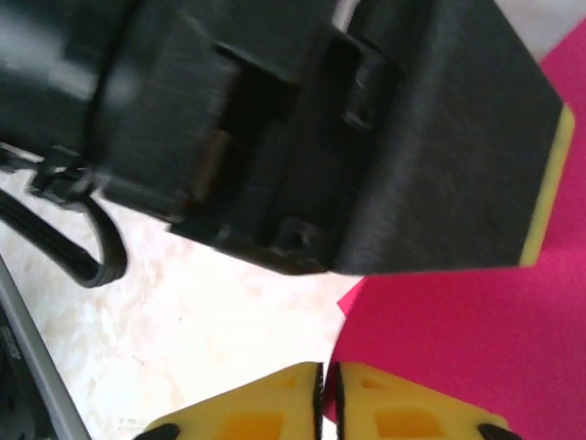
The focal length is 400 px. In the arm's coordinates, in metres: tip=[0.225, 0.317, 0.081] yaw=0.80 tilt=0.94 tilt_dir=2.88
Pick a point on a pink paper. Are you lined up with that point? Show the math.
Pink paper: pixel (546, 345)
Spot straight below the gripper: (433, 375)
Offset right in the picture: about 0.039 m
Offset up in the picture: about 0.010 m
Picture right, in the arm's axes = (cos(yaw), sin(yaw)) = (cos(0.80), sin(0.80)) = (0.697, 0.717)
Picture up, in the arm's axes = (-sin(yaw), cos(yaw)) = (-0.717, 0.697)
Move = offset right * picture right + offset up * picture up = 0.039 * (0.697, 0.717) + 0.010 * (-0.717, 0.697) = (0.020, 0.035) m
Goal = tip + move = (0.225, 0.317) + (0.020, 0.035) = (0.245, 0.352) m
Length of the move = sqrt(0.020^2 + 0.035^2) = 0.040 m
Lined up (within 0.02 m)? 0.040 >= 0.02, so no
